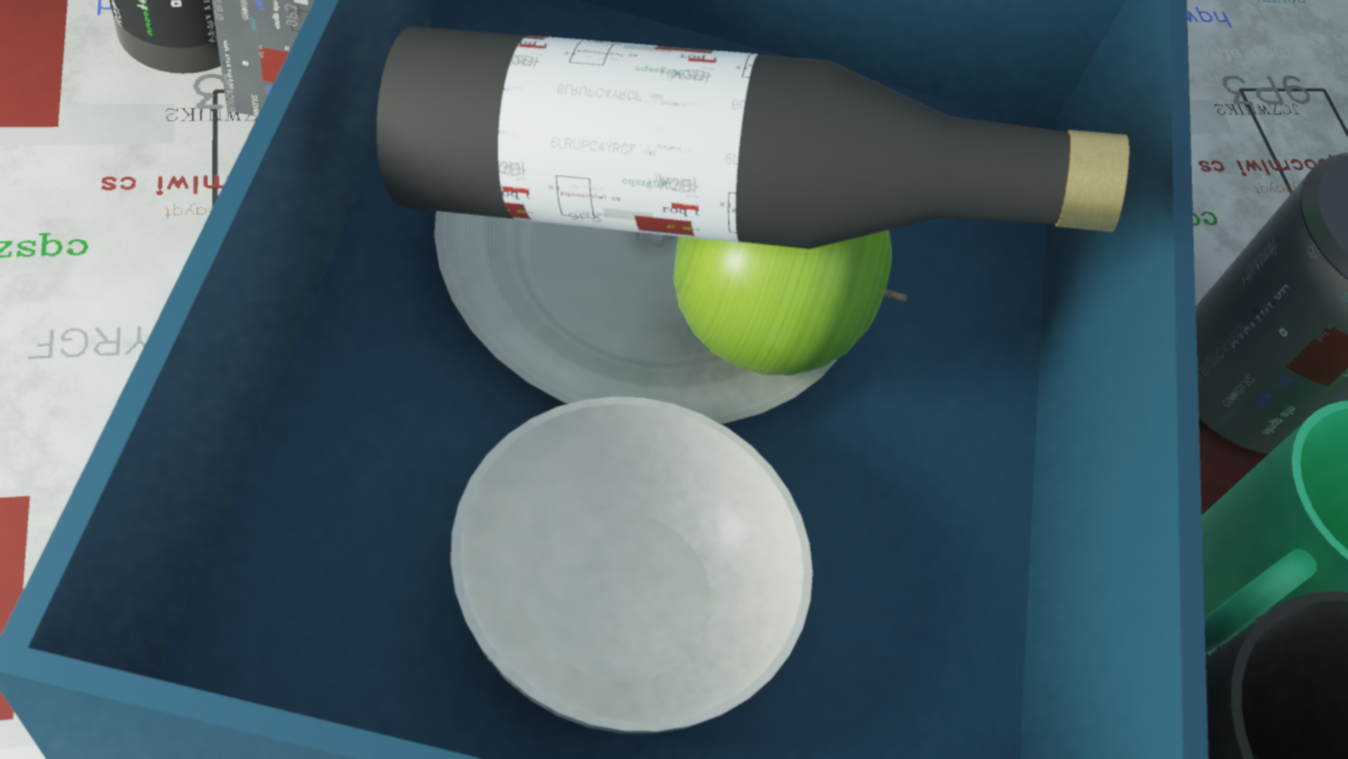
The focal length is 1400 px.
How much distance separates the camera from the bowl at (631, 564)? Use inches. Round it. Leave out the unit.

19

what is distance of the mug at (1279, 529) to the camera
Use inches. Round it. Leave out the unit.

19

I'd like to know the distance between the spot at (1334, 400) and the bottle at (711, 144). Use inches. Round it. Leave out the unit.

11

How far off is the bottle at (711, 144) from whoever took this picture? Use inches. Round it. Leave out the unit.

17

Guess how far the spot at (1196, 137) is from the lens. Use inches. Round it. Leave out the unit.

26

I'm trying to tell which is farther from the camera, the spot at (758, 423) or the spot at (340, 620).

spot at (758, 423)

